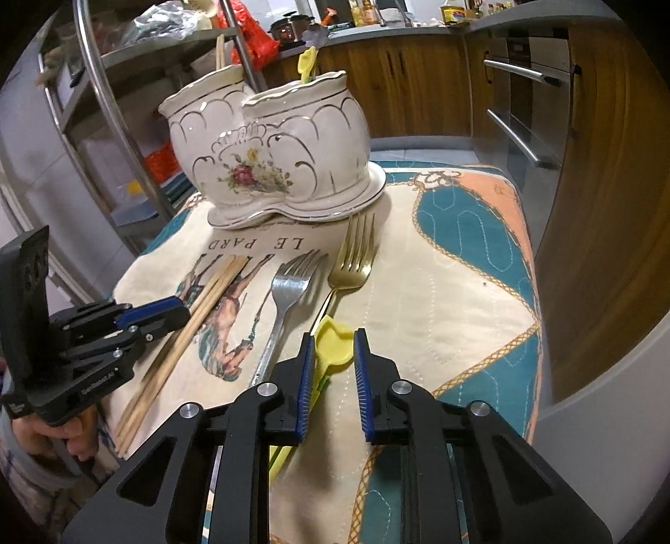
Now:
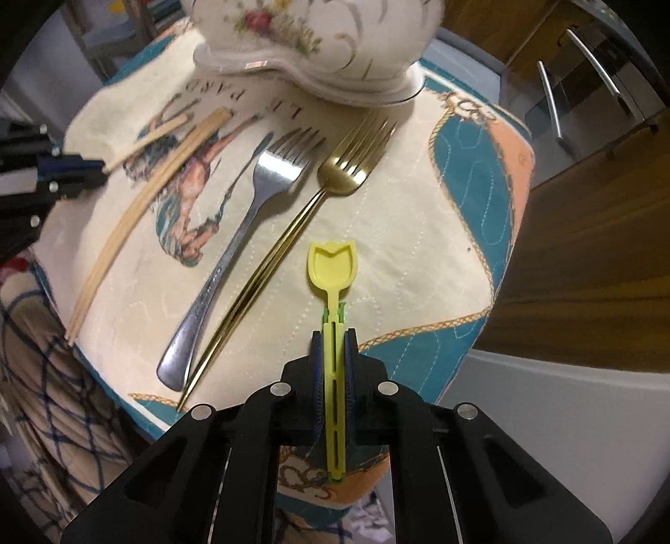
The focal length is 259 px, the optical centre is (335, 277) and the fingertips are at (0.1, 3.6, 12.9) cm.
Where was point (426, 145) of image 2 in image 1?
[411, 224]
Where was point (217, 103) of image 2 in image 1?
[235, 253]
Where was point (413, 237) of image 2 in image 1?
[427, 298]
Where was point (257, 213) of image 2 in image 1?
[282, 325]
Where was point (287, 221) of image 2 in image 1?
[310, 324]
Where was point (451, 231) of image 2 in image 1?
[460, 277]
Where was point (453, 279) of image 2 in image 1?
[481, 315]
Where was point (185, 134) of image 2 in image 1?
[214, 281]
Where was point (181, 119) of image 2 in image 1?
[209, 271]
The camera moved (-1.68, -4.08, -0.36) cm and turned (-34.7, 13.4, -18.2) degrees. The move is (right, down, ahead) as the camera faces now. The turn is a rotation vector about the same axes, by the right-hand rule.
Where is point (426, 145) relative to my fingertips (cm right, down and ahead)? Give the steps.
Same point in image 1: (411, 224)
Lens distortion: too large to triangulate
Depth by eye ~ 15.3 cm
Right of the camera ~ 6.2 cm
Down from the camera ~ -9.1 cm
From the fingertips = (right, down, depth) - fingertips = (6.2, -9.1, 15.3) - (0.1, 3.6, 12.9) = (6.1, -12.7, 2.4) cm
Between the fingers? no
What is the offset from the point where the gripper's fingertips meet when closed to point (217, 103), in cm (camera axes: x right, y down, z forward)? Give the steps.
Same point in image 1: (235, 253)
Lens distortion: too large to triangulate
Depth by eye ~ 14.1 cm
Right of the camera ~ -8.6 cm
Down from the camera ~ -12.6 cm
From the fingertips = (right, down, depth) - fingertips = (-8.6, -12.6, 14.1) - (0.1, 3.6, 12.9) = (-8.7, -16.2, 1.2) cm
Between the fingers? no
